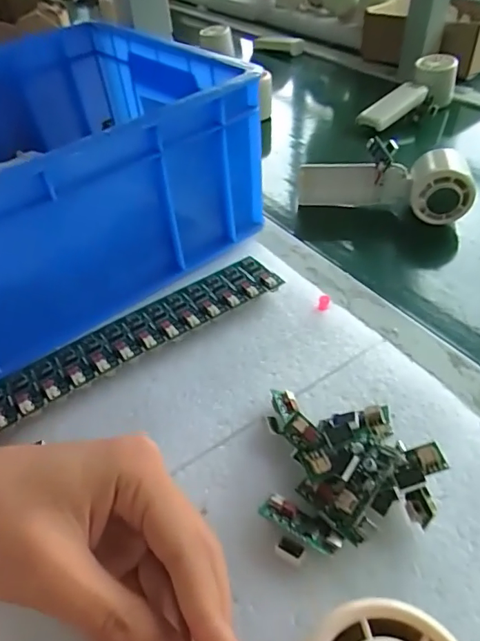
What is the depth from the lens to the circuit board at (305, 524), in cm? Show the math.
Opposite edges: (262, 503), (342, 546)
Actual span parallel to the image plane ≈ 4.2 cm
Span in pixels = √((342 − 262)² + (546 − 503)²) = 91 px
Focal length ≈ 470 px
Distance = focal length × actual span ÷ span in pixels = 470 × 4.2 ÷ 91 = 21.7 cm
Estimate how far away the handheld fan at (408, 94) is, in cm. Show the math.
Opposite edges: (376, 131), (456, 57)
Actual span parallel to the image plane ≈ 14.6 cm
Span in pixels = √((456 − 376)² + (131 − 57)²) = 109 px
Distance = focal length × actual span ÷ span in pixels = 470 × 14.6 ÷ 109 = 63.0 cm
